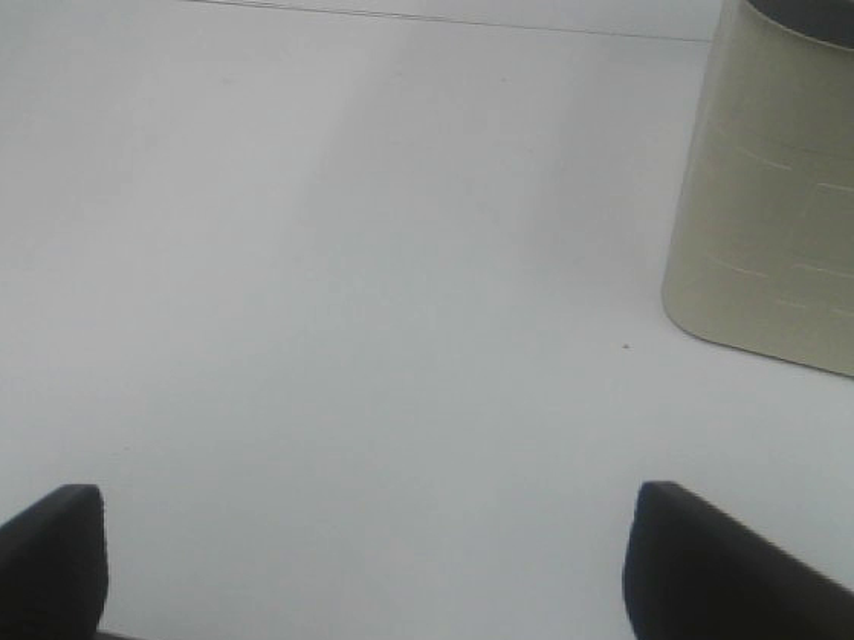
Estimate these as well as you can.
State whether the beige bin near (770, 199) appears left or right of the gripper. right
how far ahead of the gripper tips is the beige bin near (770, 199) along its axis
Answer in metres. 0.26 metres
